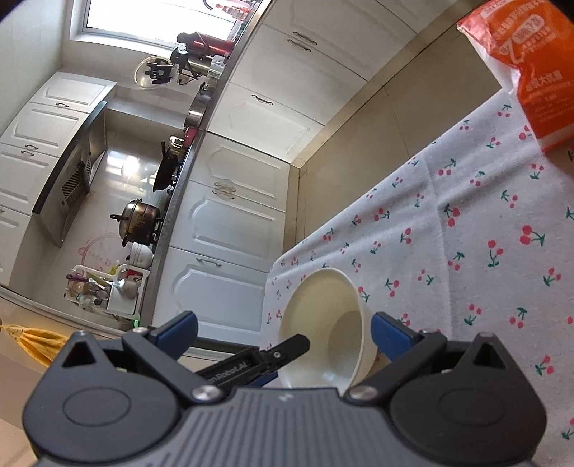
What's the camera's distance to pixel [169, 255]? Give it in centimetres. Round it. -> 110 centimetres.
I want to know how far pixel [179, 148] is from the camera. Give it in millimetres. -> 1460 millimetres.
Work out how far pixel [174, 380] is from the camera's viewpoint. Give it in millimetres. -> 63 millimetres.
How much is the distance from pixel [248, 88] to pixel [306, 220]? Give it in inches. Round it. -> 31 inches.
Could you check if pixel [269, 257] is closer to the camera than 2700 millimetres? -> Yes.
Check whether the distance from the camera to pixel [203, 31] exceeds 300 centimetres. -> No.
